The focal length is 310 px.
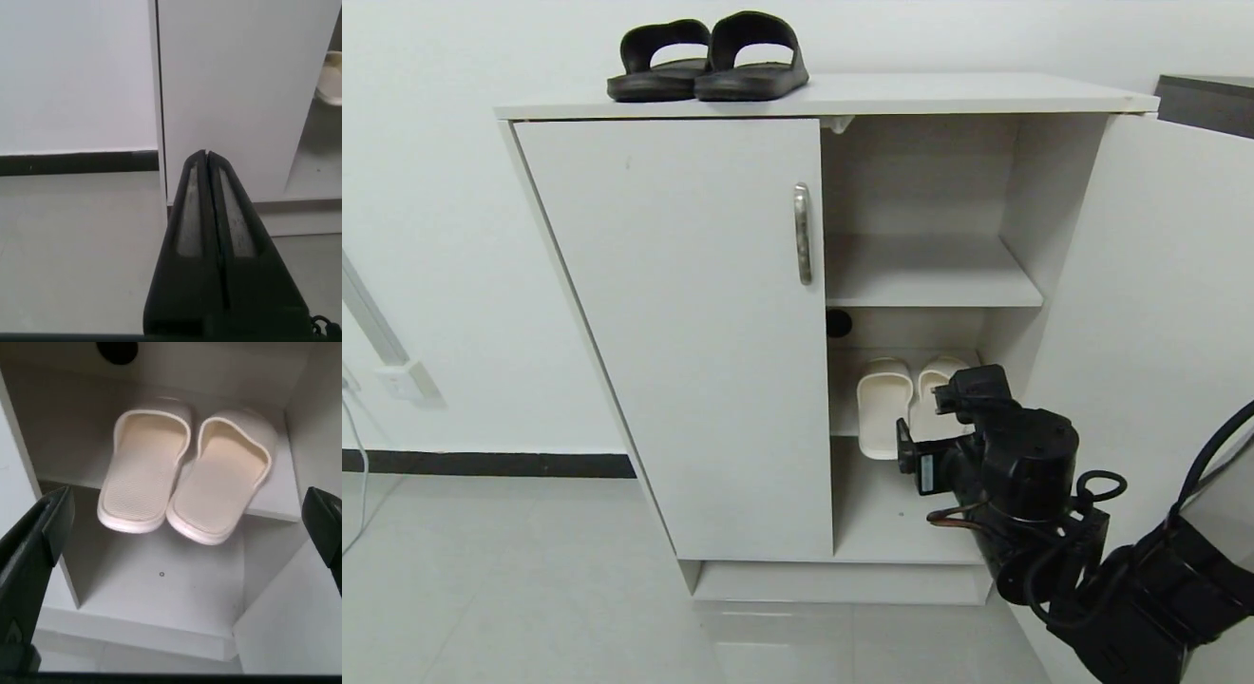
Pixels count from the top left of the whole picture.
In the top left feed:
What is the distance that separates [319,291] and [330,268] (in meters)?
0.054

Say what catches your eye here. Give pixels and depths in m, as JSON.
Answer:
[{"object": "floor", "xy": [21, 256], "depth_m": 0.581}]

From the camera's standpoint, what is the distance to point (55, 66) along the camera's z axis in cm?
58.6

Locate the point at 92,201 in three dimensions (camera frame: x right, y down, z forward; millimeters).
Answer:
(-168, 64, 671)

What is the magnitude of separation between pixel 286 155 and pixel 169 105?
0.631 ft

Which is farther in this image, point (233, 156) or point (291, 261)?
point (291, 261)

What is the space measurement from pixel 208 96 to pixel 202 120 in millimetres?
35

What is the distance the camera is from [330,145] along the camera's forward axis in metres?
0.605

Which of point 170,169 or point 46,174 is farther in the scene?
point 46,174

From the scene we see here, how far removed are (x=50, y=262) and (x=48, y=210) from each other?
126 millimetres

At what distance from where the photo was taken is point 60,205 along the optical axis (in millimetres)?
666

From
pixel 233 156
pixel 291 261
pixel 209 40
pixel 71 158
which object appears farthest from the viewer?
pixel 71 158

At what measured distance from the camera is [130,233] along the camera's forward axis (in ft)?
2.006

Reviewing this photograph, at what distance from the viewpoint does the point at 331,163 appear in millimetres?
573

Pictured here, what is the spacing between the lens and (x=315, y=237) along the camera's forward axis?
0.603 metres

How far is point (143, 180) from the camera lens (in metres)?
0.707

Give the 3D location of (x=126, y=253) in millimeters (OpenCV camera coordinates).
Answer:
(-82, 153, 579)

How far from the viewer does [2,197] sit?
68.6 centimetres
